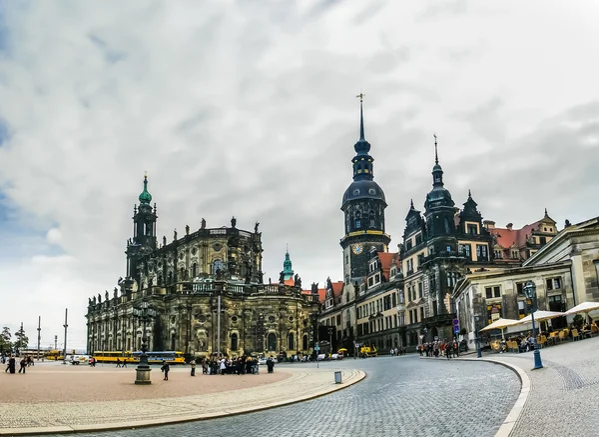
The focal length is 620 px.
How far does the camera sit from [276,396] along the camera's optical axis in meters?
25.2

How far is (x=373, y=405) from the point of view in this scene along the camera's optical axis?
1947 centimetres

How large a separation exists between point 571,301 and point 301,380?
23.6m

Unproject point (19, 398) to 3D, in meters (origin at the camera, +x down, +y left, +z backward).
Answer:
(6.87, 10.70, -23.88)

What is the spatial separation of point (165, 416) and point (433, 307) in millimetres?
57490

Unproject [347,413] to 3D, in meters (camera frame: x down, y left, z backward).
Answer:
(5.65, -1.40, -18.12)

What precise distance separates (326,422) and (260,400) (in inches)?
299

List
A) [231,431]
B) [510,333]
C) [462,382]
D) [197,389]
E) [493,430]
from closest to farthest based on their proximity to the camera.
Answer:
[493,430], [231,431], [462,382], [197,389], [510,333]

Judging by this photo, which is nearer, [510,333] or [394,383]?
[394,383]

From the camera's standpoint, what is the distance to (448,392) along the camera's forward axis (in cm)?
2069

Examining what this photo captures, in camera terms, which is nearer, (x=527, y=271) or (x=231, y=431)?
(x=231, y=431)

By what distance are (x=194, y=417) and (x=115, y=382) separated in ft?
66.7

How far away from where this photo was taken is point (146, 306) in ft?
200

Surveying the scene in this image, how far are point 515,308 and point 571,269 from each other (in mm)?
6288

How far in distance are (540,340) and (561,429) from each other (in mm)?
28816

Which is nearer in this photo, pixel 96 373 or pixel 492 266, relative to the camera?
pixel 96 373

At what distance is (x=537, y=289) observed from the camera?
49094 millimetres

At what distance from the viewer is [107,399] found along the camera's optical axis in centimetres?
2427

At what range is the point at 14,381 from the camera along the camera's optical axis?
3578cm

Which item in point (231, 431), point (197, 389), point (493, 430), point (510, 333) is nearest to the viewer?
point (493, 430)

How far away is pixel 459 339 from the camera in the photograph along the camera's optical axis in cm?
5909

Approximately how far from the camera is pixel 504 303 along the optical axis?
51781 millimetres

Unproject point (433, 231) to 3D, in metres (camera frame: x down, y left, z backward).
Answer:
(1.52, -15.71, -73.12)
